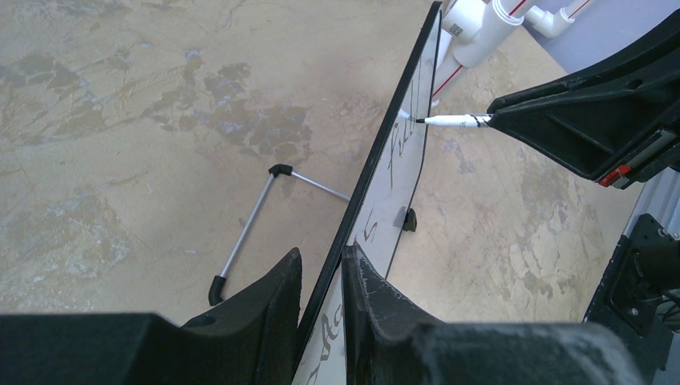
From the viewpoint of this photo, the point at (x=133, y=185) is 32.0 cm away.
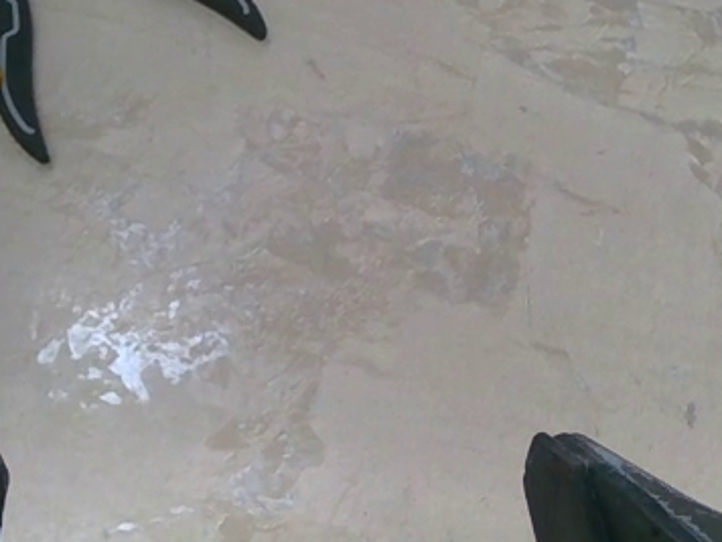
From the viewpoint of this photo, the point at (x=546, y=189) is 42.6 cm away.
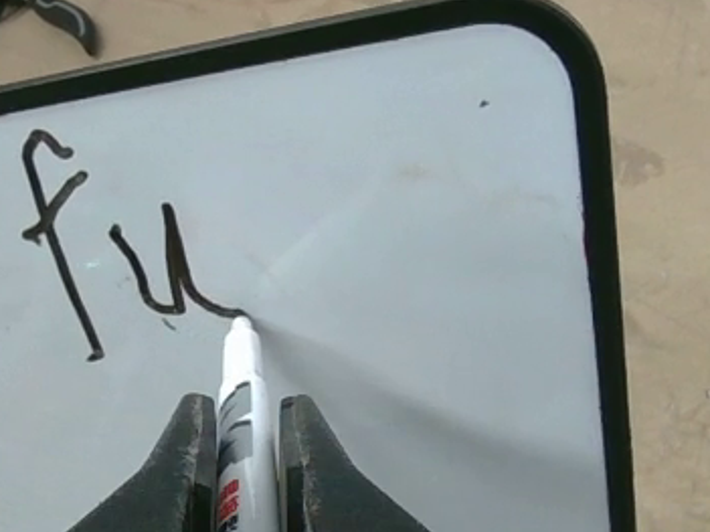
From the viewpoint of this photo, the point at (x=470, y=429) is 20.2 cm away.
